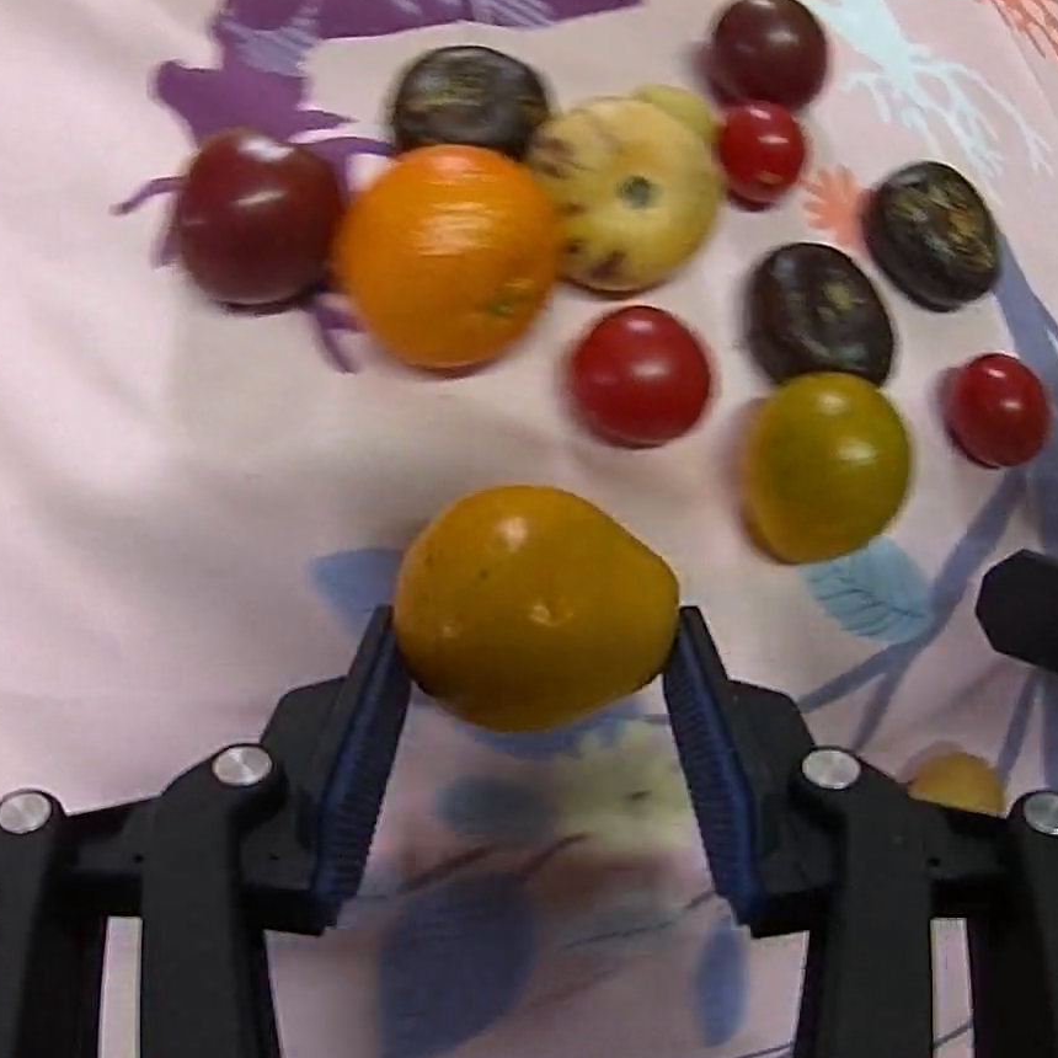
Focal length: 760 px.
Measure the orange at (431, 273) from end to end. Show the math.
Physical span ≈ 4.6 cm
Edge pixels: (371, 334), (530, 175)
Span in pixels = √((530 - 371)² + (334 - 175)²) = 225 px
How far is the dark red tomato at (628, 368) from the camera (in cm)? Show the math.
Physical span ≈ 3.0 cm
Edge pixels: (589, 329), (689, 429)
Span in pixels = √((689 - 589)² + (429 - 329)²) = 141 px
Distance from the camera = focal length × physical span / span in pixels = 760 × 3.0 / 141 = 16.2 cm
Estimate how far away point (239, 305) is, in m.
0.17
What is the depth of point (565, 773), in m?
0.15
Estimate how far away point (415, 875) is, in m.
0.13
